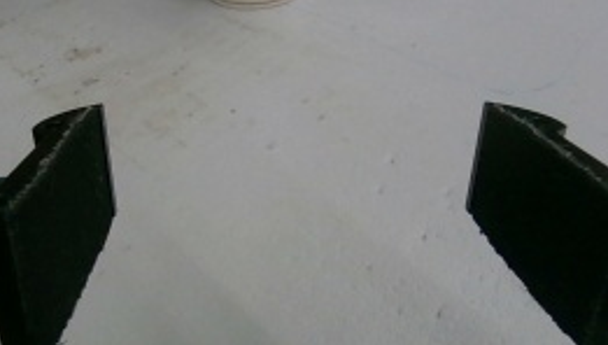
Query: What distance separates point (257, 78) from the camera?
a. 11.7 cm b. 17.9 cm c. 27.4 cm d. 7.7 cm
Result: c.
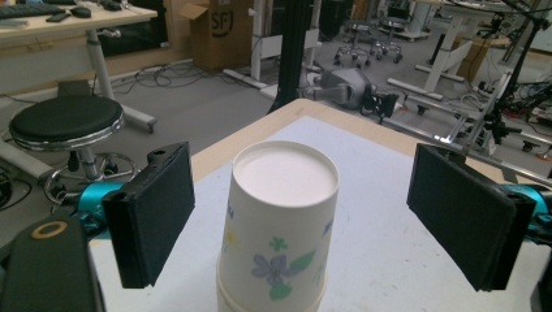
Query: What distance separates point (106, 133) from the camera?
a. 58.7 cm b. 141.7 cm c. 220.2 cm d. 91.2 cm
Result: d.
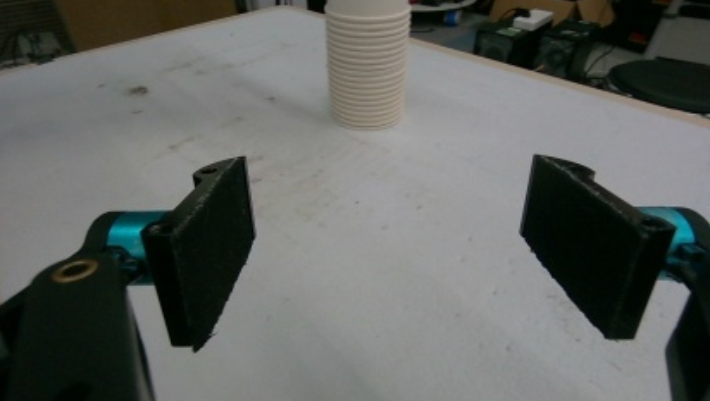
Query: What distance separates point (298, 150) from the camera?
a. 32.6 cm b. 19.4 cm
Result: a.
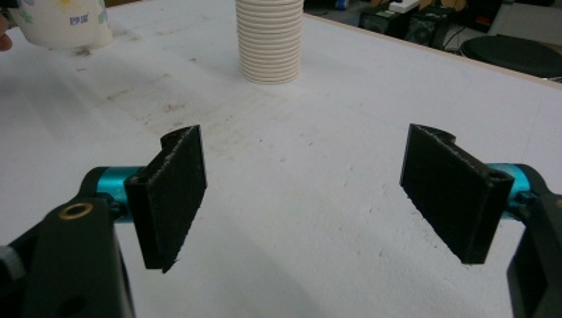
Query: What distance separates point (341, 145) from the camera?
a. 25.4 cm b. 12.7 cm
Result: a.
